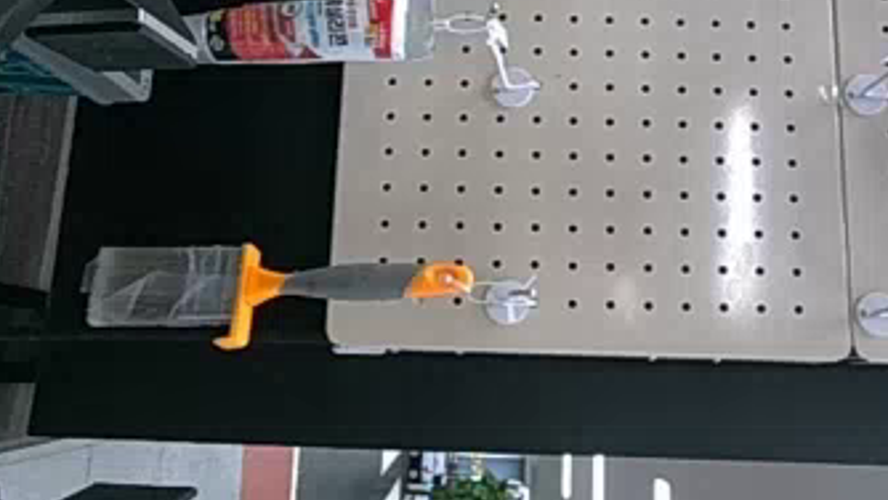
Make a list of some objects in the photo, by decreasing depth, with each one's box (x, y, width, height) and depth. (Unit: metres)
white suction hook: [487, 5, 53, 104], 0.455 m
white suction hook: [484, 277, 56, 50], 0.416 m
orange gray brush: [82, 245, 394, 106], 0.347 m

